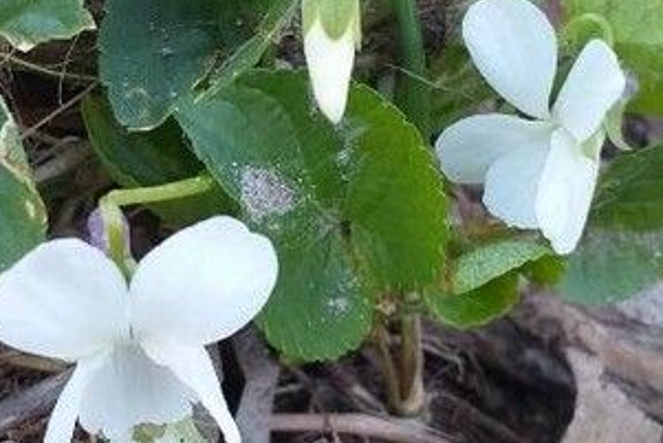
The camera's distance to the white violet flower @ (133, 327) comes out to 15cm.
